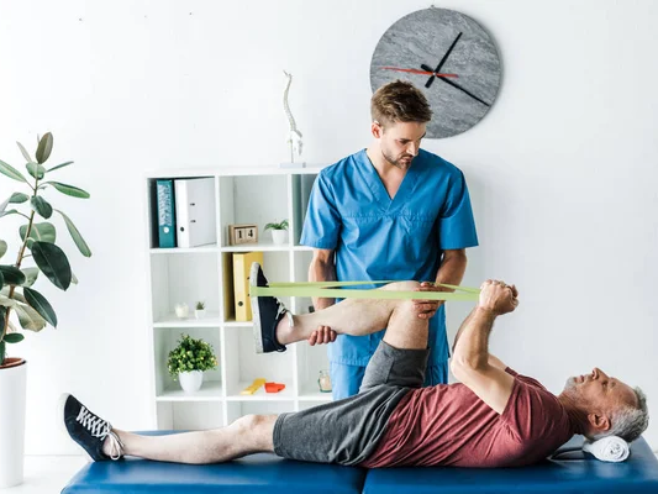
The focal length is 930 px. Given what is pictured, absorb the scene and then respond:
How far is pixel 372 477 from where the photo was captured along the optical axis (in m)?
2.31

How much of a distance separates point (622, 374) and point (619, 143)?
91cm

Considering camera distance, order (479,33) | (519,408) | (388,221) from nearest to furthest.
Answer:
(519,408) < (388,221) < (479,33)

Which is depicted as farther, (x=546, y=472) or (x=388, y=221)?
(x=388, y=221)

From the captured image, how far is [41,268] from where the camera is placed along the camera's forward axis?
11.3 ft

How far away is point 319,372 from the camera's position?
12.6 ft

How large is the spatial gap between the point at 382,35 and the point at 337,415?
5.75 feet

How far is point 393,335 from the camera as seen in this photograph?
254cm

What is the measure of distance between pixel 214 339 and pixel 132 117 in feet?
3.21

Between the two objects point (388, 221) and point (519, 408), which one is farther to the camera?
point (388, 221)

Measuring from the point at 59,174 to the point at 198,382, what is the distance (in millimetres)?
1026

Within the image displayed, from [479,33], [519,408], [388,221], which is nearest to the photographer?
[519,408]

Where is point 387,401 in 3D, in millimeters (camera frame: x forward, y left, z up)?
(2431, -152, -406)

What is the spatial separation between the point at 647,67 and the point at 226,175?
1670mm

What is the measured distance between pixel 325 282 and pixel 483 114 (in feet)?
4.13

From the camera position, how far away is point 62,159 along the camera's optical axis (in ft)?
12.5

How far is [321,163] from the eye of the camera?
3678mm

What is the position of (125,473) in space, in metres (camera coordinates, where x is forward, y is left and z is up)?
(2.37, 0.52, -0.58)

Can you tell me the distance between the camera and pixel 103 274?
3858 millimetres

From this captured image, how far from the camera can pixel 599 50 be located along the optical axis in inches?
140

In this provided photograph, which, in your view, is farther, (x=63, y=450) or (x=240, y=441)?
(x=63, y=450)

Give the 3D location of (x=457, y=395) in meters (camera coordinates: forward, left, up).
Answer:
(2.40, -0.33, -0.39)

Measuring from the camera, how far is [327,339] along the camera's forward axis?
2631 millimetres
